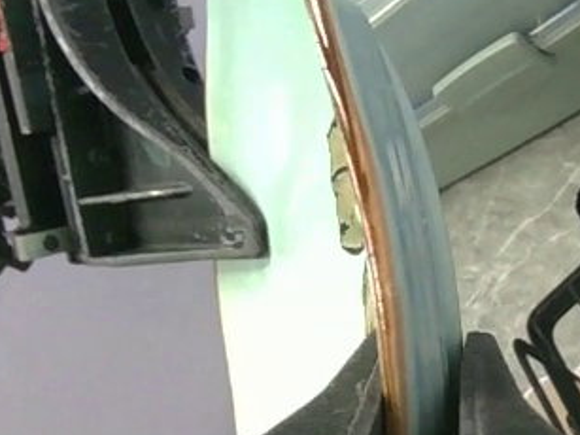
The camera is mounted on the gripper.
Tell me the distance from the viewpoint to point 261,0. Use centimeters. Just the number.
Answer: 23.1
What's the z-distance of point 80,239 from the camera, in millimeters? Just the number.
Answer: 314
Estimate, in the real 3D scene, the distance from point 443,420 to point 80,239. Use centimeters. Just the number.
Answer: 22.3
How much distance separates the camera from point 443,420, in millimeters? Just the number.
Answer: 114
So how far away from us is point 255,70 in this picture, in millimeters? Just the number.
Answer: 252
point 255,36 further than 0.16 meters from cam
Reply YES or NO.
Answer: YES
